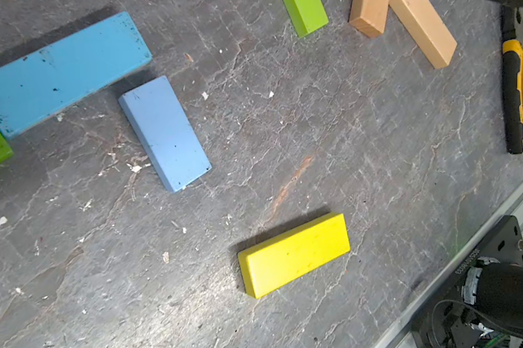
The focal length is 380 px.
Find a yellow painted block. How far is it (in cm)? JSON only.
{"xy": [296, 252], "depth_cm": 26.4}
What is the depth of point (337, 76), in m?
0.310
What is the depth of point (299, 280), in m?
0.282
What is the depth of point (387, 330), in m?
0.327
